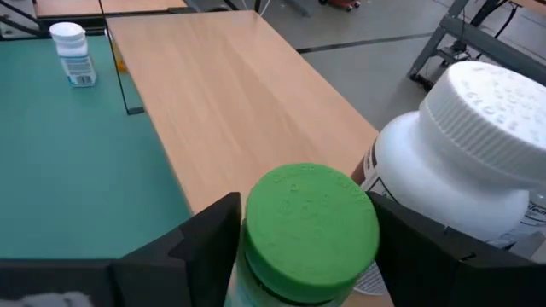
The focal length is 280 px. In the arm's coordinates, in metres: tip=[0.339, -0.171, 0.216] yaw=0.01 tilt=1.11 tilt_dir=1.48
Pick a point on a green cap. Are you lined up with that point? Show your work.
Green cap: pixel (311, 234)
Going straight down, the gripper lands at: (301, 201)
Offset right in the image ≈ -0.003 m
Offset up in the image ≈ -0.023 m
Image right, in the arm's axes = (cos(yaw), sin(yaw)) = (cos(0.01), sin(0.01)) = (1.000, 0.010)
Image up, in the arm's axes = (-sin(yaw), cos(yaw)) = (-0.010, 1.000)
Move = offset right × image right + offset up × image up = -0.003 × (1.000, 0.010) + (-0.023) × (-0.010, 1.000) = (-0.003, -0.023) m
Target = tip + move = (0.339, -0.171) + (-0.003, -0.023) = (0.336, -0.194) m
Length of the move = √((-0.003)² + (-0.023)²) = 0.023 m
Lined up (within 0.02 m)? 0.023 ≥ 0.02, so no
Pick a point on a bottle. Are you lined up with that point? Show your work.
Bottle: pixel (66, 32)
Going straight down, the gripper lands at: (301, 201)
Offset right in the image ≈ -0.283 m
Offset up in the image ≈ 0.325 m
Image right, in the arm's axes = (cos(yaw), sin(yaw)) = (cos(0.01), sin(0.01)) = (1.000, 0.010)
Image up, in the arm's axes = (-sin(yaw), cos(yaw)) = (-0.010, 1.000)
Move = offset right × image right + offset up × image up = -0.283 × (1.000, 0.010) + 0.325 × (-0.010, 1.000) = (-0.286, 0.322) m
Target = tip + move = (0.339, -0.171) + (-0.286, 0.322) = (0.053, 0.151) m
Length of the move = √((-0.286)² + 0.322²) = 0.431 m
Lined up (within 0.02 m)? 0.431 ≥ 0.02, so no
